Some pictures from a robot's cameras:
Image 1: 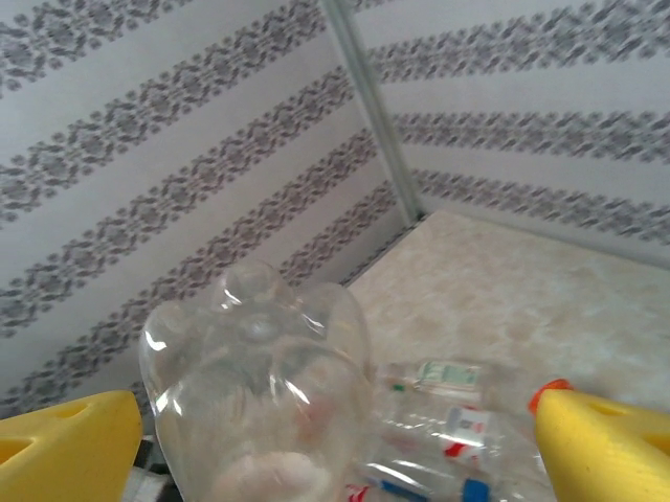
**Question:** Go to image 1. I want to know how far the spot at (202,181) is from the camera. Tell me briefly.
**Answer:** The depth is 28.0 inches.

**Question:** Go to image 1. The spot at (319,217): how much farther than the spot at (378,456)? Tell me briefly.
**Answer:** About 12.9 inches.

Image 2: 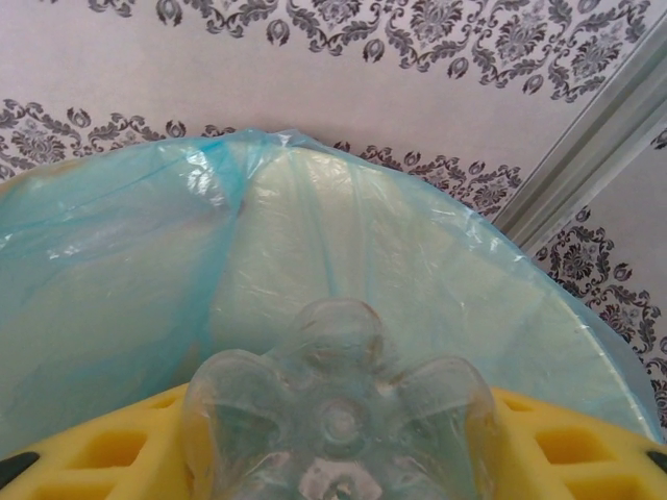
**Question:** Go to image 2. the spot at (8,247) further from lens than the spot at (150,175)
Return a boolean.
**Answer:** False

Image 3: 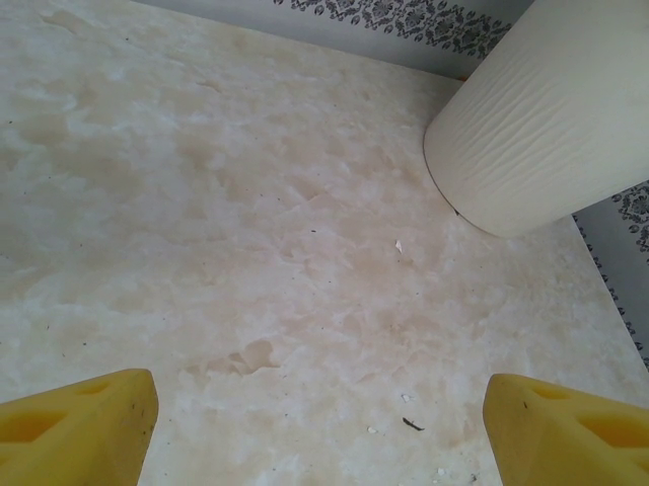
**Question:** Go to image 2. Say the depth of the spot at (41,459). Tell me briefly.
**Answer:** It's roughly 2.5 inches from the lens.

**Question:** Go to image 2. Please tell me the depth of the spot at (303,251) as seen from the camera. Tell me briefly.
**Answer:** The depth is 8.8 inches.

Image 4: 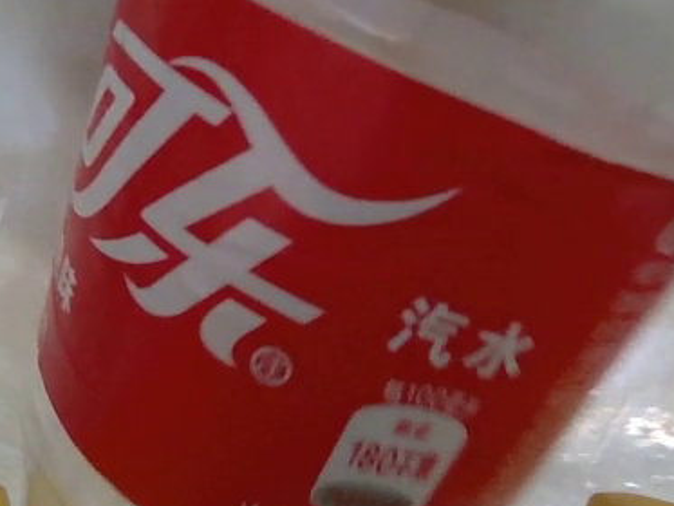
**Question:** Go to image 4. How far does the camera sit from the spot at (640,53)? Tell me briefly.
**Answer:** Maybe 4.1 inches.

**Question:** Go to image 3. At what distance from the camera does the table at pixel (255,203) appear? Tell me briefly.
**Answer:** It's 16.4 inches away.

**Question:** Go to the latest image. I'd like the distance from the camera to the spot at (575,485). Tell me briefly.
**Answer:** Roughly 5.5 inches.

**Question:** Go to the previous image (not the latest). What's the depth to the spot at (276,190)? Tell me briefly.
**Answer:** Looks like 17.1 inches.

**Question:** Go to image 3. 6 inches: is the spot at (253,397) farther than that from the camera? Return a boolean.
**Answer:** True

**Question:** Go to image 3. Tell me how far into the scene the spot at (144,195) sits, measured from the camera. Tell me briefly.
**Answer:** 14.5 inches.

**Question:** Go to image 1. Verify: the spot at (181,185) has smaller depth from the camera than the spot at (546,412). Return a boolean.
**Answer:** False

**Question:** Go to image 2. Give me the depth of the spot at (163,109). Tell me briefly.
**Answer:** That's 10.6 inches.

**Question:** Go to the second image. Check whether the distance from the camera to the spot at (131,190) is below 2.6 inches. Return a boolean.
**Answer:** False

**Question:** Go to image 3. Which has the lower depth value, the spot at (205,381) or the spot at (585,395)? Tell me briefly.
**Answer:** The spot at (585,395) is the nearer one.

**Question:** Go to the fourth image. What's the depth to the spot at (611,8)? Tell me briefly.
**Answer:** Estimated at 4.0 inches.

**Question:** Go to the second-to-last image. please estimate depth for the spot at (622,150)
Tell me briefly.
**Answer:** Maybe 14.9 inches.

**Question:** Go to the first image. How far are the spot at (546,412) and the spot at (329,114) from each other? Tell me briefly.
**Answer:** roughly 31.0 inches

